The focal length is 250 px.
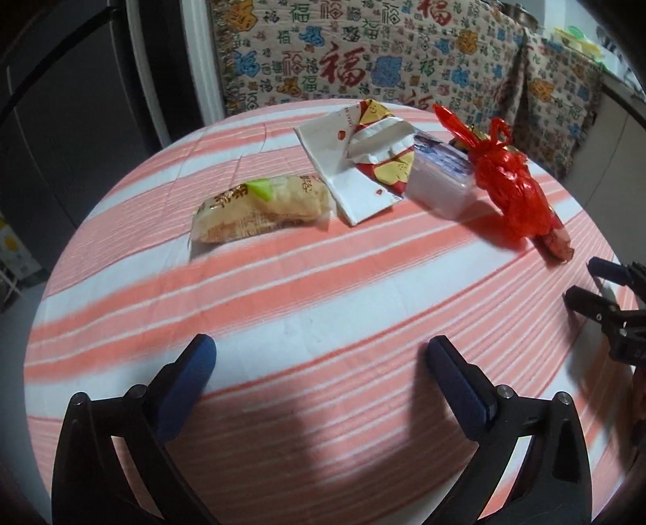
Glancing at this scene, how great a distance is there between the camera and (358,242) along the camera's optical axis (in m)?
0.15

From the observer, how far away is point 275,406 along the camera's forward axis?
0.10 m

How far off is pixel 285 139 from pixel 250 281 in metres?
0.17

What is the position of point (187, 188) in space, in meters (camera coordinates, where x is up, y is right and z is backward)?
(0.073, -0.111, -0.188)

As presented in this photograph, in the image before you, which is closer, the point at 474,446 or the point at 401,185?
the point at 474,446

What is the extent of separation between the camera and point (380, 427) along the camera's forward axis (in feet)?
0.30

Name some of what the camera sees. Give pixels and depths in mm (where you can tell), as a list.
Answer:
- yellow snack packet (263, 210): 141 mm
- clear plastic container (440, 178)
- tied red plastic bag (509, 190): 134 mm

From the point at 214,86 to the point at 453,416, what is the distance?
66.7 cm

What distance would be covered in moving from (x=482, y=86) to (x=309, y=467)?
0.99 m

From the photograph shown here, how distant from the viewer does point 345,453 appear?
0.280 feet

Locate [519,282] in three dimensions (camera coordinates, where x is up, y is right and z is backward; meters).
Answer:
(-0.005, 0.133, -0.131)

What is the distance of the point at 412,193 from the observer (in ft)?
0.57

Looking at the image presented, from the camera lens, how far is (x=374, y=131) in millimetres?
150

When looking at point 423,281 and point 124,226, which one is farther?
point 124,226

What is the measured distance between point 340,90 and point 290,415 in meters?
0.69

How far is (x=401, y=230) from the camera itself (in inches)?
6.20

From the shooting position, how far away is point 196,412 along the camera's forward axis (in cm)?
9.4

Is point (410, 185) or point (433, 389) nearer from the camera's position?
point (433, 389)
